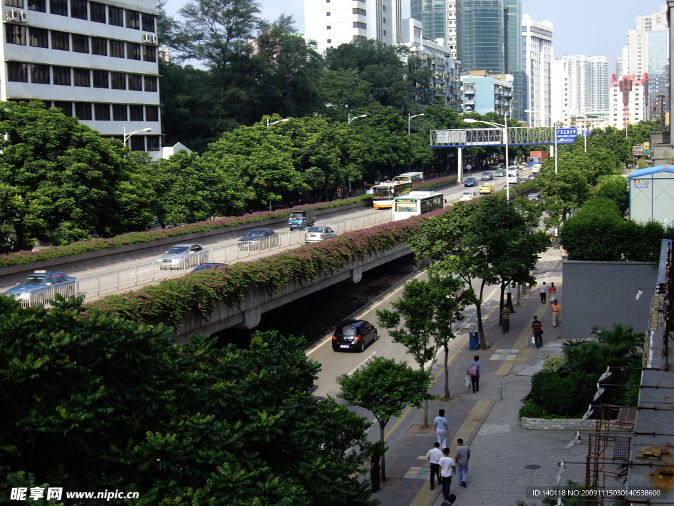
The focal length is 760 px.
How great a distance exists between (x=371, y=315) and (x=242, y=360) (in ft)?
80.5

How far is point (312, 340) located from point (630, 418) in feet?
65.7

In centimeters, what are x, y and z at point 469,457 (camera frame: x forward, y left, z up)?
(1927, -334, -515)

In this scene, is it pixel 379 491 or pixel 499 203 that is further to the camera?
pixel 499 203

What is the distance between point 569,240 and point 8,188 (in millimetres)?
24762

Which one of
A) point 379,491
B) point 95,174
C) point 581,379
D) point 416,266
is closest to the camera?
point 379,491

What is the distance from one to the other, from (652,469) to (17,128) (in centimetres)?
3601

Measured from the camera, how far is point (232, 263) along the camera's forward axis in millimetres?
32094

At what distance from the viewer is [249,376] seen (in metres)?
12.4

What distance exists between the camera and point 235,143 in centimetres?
6078

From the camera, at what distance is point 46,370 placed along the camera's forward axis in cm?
977

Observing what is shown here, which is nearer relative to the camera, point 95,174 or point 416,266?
point 95,174

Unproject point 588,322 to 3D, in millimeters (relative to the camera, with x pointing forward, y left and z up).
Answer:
(30062, -9877, -2731)

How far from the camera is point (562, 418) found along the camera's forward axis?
69.1 ft

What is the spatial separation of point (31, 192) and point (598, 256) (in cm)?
2622

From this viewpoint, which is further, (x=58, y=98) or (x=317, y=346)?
(x=58, y=98)

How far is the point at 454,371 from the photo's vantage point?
28.5 meters

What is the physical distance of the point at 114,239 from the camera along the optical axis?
1453 inches

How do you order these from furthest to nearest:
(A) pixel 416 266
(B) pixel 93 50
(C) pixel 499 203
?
(B) pixel 93 50 → (A) pixel 416 266 → (C) pixel 499 203

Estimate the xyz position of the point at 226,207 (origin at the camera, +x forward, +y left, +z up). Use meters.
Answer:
(51.91, 7.49, 3.06)

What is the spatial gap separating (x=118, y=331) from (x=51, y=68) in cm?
5059

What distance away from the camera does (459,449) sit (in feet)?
57.5

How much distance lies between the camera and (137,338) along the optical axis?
10828mm
